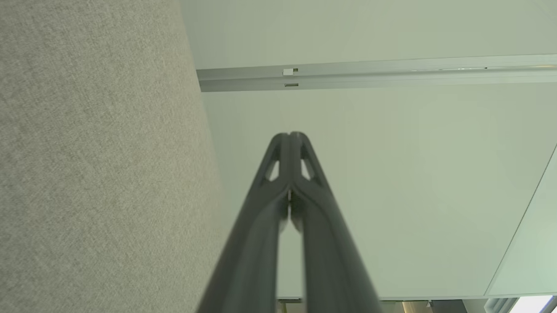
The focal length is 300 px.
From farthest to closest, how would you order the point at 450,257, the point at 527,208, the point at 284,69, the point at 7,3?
the point at 450,257 → the point at 527,208 → the point at 284,69 → the point at 7,3

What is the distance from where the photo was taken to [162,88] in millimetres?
296

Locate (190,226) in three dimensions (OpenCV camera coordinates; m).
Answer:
(-0.105, 0.083, 0.372)

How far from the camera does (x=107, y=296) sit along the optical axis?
0.23 meters

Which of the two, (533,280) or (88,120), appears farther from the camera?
(533,280)

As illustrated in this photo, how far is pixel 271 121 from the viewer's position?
2.658ft

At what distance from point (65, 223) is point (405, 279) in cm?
117.6

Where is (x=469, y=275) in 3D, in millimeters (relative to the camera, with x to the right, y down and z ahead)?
(678, 423, 1081)

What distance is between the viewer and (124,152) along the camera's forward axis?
237 mm

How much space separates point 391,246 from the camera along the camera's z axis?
1027mm

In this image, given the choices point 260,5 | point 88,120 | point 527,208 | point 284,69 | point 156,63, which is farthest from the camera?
point 527,208

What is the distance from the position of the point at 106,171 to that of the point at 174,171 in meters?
0.11

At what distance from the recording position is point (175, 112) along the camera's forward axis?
0.33 m

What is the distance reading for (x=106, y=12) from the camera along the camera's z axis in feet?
0.69

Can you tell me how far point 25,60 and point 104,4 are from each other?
8.3 cm

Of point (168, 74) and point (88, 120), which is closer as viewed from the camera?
point (88, 120)

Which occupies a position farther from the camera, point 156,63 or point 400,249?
point 400,249

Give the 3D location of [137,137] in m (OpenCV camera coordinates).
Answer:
(-0.120, -0.017, 0.255)

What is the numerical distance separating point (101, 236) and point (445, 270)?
1.16m

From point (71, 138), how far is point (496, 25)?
78.6cm

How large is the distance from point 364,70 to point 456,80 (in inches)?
8.70

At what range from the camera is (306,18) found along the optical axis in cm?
63.2

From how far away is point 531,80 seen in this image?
66.9cm
